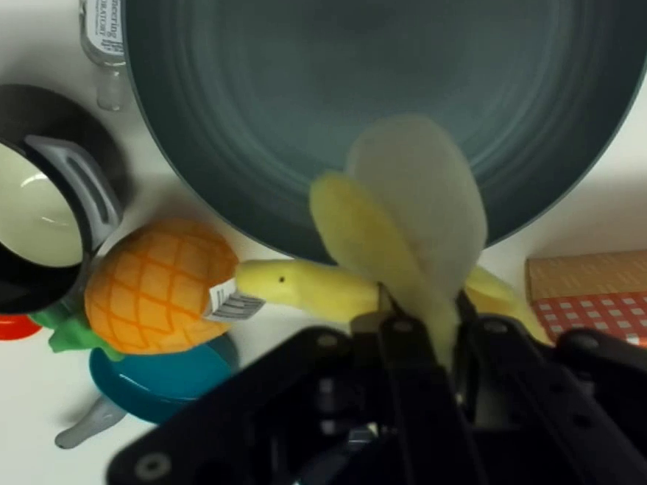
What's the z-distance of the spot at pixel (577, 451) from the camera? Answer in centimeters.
8.1 centimeters
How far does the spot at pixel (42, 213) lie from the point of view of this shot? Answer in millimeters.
334 millimeters
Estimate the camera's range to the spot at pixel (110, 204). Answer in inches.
10.9 inches
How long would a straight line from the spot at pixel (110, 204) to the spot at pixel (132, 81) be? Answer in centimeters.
6.7 centimeters
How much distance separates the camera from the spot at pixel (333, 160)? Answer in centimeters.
33.2 centimeters
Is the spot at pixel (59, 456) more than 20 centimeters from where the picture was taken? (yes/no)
yes
